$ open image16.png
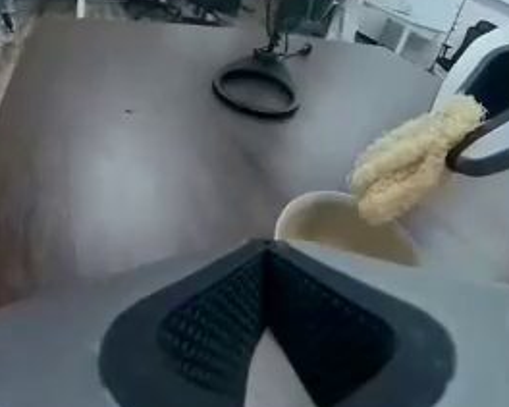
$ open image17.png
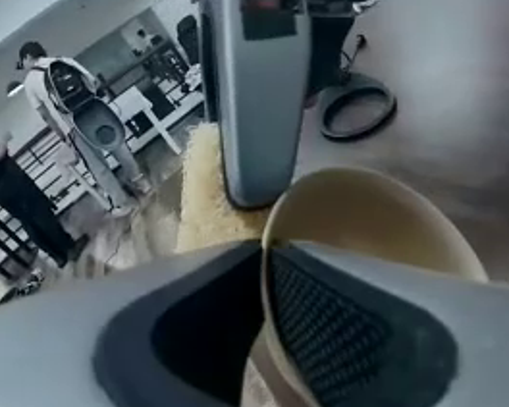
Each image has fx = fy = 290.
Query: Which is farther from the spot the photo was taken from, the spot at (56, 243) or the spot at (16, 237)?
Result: spot at (16, 237)
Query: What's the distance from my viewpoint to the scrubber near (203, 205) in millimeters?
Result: 121
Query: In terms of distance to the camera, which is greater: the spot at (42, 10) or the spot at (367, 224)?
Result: spot at (42, 10)
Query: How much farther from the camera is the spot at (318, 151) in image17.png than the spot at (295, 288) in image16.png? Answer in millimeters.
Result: 359
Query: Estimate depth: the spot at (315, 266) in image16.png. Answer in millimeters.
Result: 99
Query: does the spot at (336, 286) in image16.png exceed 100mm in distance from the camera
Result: no
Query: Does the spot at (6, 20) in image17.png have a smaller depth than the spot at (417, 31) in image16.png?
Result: yes
